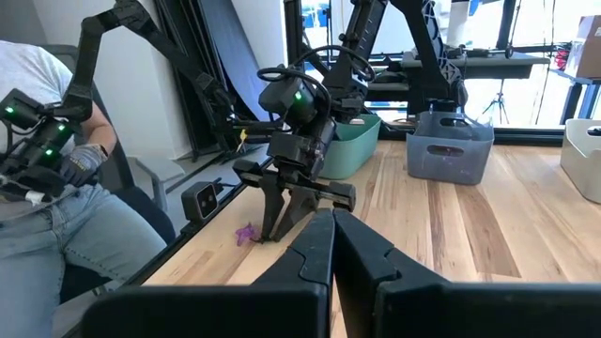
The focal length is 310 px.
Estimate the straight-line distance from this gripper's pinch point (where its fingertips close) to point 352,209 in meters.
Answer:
0.32

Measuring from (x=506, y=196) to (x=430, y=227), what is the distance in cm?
16.2

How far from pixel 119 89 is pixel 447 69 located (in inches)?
119.90

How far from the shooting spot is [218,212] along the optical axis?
483mm

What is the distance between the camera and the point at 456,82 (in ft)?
2.21

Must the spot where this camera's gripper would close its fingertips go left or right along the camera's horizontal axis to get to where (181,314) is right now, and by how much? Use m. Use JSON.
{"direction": "left", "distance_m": 0.025}

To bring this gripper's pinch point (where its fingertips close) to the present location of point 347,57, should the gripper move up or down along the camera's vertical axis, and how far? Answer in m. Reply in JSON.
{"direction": "up", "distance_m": 0.192}

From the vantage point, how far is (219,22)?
3.04 m

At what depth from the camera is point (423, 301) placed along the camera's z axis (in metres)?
0.04

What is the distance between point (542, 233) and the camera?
1.279 ft

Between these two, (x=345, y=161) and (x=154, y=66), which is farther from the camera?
(x=154, y=66)

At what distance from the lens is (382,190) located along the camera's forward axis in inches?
20.62

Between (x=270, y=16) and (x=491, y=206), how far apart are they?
3.43 metres

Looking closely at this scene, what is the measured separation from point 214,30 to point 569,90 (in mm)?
2946

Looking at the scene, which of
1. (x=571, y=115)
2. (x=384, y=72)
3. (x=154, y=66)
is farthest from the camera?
(x=154, y=66)

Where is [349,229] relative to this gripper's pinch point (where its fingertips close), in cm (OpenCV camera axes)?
(0.2, -0.2, -2.4)

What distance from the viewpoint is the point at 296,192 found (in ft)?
1.36

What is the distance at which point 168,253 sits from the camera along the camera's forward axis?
1.291ft

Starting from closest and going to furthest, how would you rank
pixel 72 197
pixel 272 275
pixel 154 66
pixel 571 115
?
pixel 272 275 < pixel 72 197 < pixel 571 115 < pixel 154 66

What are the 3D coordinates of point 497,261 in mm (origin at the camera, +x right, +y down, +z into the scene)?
(220, 106, 348)

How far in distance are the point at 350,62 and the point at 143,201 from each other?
738 mm

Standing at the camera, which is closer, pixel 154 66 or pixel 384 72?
pixel 384 72

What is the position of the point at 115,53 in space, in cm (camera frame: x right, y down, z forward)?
(-170.6, -103.8, 271.7)

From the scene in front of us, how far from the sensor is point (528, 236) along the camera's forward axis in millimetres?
387

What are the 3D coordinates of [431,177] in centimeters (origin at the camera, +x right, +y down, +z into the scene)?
(22.4, 1.5, 54.3)

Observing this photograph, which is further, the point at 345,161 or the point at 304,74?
the point at 345,161

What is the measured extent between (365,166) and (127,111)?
9.815 feet
